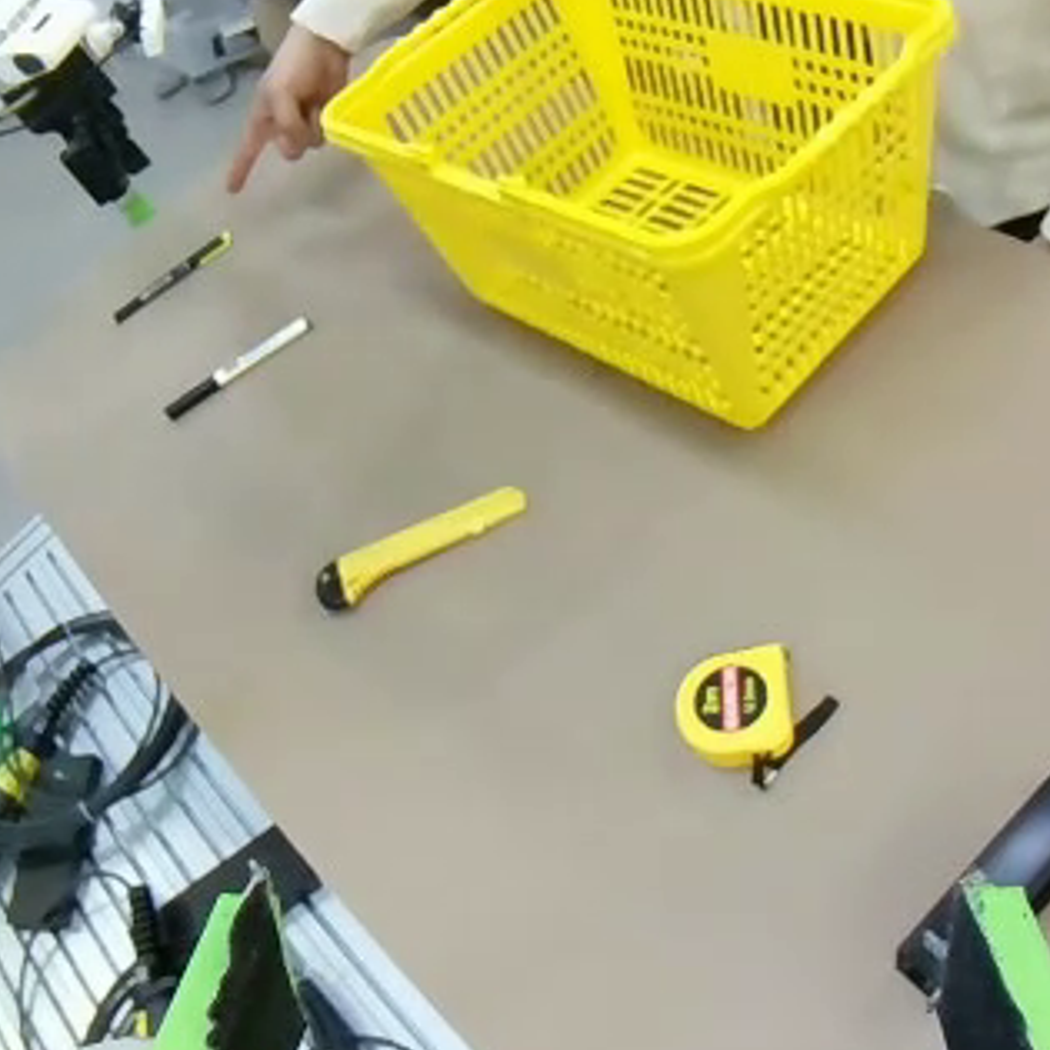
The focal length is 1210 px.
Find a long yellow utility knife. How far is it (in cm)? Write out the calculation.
Location: (425, 545)
Endpoints: (317, 597), (515, 488)
Apparent span = √((515 - 317)² + (597 - 488)²) = 226 px
True span ≈ 14.2 cm
Distance from the camera = focal length · true span / apparent span = 1210 · 14.2 / 226 = 76.0 cm
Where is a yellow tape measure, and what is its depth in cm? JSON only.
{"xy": [738, 708], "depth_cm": 61.0}
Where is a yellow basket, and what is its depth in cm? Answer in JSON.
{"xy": [671, 158], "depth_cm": 90.6}
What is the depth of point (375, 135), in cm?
71.8
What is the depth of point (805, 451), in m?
0.716
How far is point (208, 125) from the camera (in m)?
3.200
